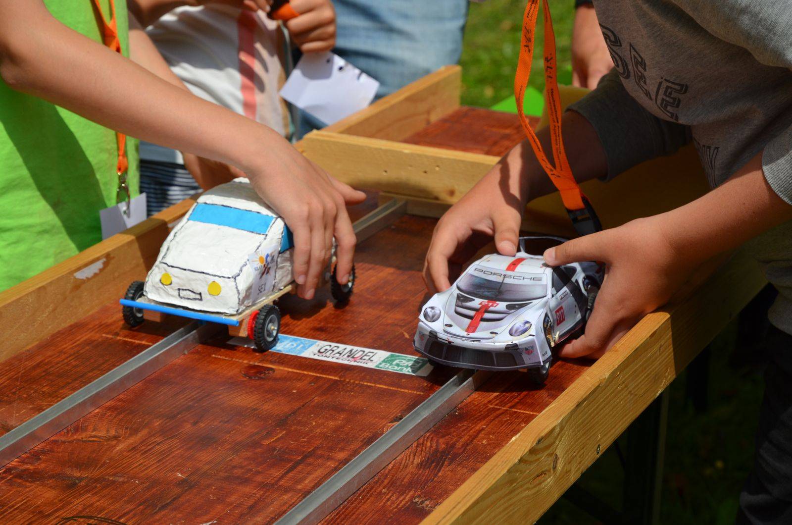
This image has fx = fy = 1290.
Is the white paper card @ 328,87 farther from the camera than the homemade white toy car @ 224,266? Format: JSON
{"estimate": true}
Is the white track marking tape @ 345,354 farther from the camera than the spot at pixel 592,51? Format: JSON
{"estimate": false}
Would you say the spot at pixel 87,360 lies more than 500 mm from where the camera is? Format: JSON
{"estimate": true}
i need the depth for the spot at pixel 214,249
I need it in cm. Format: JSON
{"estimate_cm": 103.4}
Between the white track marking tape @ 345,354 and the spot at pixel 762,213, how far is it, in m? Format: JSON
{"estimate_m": 0.342}
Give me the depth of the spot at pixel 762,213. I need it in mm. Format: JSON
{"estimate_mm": 914}
